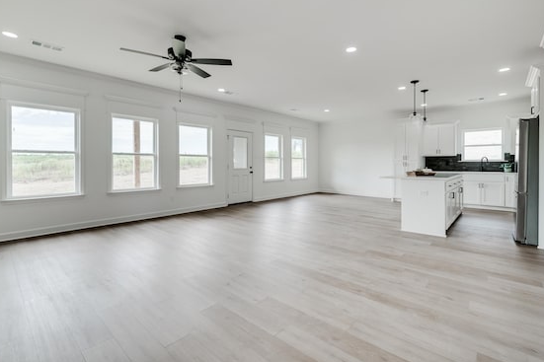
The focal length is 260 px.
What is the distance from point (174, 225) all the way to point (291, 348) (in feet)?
12.8

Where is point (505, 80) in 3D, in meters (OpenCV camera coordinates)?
(4.54, -1.96, 5.08)

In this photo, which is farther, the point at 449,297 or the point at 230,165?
the point at 230,165

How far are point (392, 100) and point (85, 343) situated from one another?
23.7 feet

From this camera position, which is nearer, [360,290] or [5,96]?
[360,290]

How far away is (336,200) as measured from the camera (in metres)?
8.24

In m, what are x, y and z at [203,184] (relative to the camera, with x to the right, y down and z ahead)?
(-1.73, 0.09, 6.71)

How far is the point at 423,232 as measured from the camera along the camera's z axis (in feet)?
14.5

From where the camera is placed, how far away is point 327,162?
10.3 m

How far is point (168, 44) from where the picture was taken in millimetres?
3590

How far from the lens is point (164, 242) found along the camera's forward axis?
13.1ft

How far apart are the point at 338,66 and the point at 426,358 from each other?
4.06m

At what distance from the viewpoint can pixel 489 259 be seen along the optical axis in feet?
10.7

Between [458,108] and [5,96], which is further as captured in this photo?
[458,108]

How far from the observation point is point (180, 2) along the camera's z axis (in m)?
2.63

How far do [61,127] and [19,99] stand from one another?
656mm

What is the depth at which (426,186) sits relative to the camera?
4.36m

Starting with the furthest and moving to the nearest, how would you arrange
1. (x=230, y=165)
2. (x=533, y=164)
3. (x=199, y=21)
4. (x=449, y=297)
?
(x=230, y=165)
(x=533, y=164)
(x=199, y=21)
(x=449, y=297)

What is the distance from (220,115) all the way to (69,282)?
5178mm

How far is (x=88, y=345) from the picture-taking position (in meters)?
1.75

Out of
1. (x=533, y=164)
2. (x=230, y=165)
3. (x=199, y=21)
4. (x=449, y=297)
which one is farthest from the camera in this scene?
(x=230, y=165)

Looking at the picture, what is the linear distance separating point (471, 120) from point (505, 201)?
2.34 m

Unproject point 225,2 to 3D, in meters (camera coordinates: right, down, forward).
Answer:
(-0.47, -1.83, 2.63)
